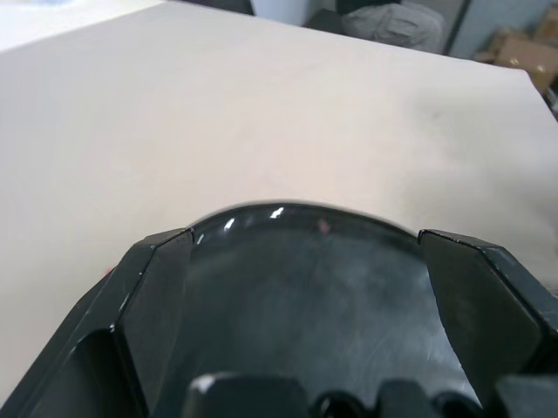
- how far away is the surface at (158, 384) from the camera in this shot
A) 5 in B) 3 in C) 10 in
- B
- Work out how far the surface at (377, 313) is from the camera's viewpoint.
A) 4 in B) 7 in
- B
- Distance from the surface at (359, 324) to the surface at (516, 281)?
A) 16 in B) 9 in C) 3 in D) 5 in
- D
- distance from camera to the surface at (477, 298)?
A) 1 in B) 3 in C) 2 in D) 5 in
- B
